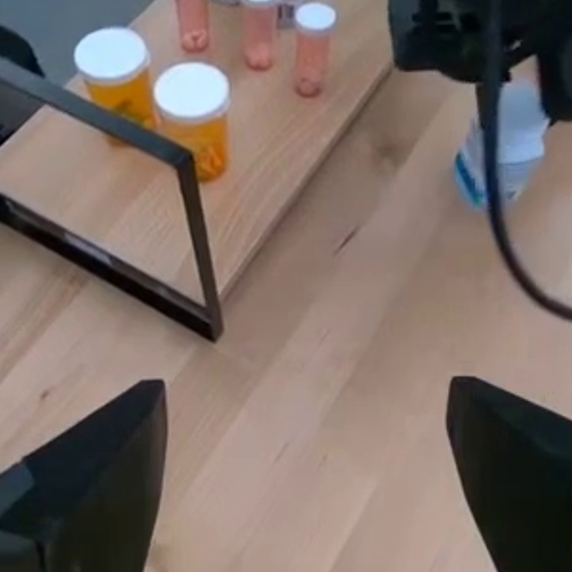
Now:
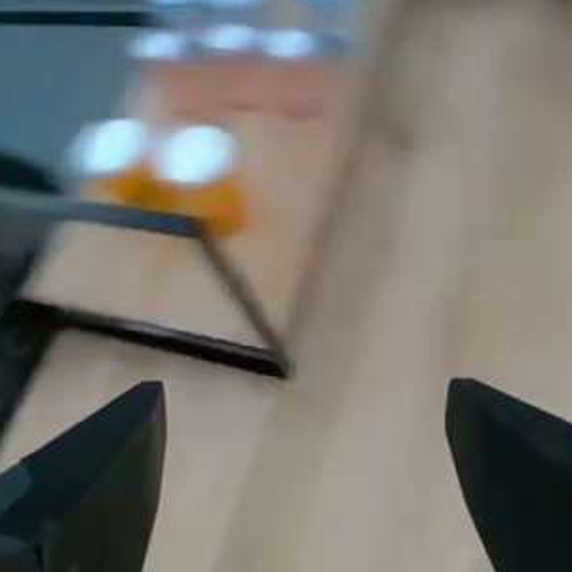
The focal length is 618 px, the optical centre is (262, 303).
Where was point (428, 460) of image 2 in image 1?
[321, 454]
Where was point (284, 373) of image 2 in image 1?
[211, 334]
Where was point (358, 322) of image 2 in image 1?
[295, 306]
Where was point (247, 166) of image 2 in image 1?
[238, 121]
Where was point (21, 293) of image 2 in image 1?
out of view
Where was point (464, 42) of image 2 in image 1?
hidden
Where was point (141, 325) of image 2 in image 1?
[84, 242]
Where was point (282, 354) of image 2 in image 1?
[215, 314]
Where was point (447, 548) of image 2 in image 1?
[313, 539]
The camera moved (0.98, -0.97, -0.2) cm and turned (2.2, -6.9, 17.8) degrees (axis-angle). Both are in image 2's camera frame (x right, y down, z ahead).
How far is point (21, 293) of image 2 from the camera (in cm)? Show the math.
Same point in image 1: out of view, so can't triangulate
Estimated depth ~ 45.1 cm
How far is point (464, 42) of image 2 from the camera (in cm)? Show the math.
Same point in image 1: hidden, so can't triangulate
Estimated depth ~ 52.1 cm
